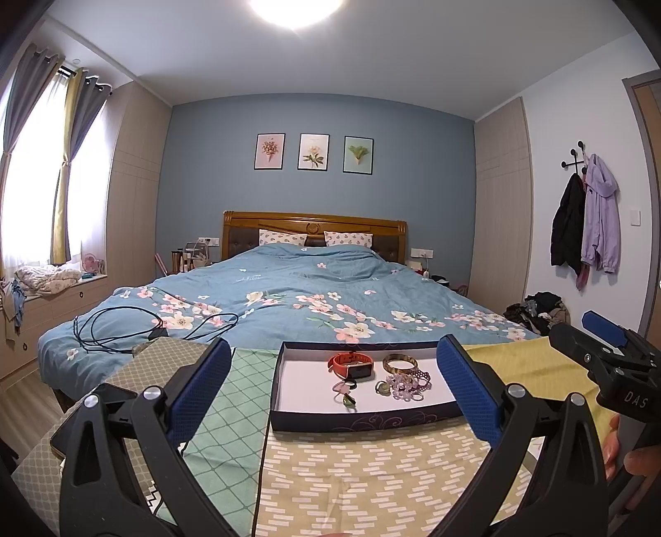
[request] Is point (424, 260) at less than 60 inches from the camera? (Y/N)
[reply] N.
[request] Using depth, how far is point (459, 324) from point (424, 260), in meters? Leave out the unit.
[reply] 1.822
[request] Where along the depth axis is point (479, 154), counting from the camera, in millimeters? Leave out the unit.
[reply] 2393
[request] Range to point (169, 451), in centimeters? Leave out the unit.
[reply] 4.0
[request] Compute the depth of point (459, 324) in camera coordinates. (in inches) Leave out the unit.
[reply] 35.0
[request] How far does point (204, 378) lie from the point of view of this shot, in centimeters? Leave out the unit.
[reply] 8.2
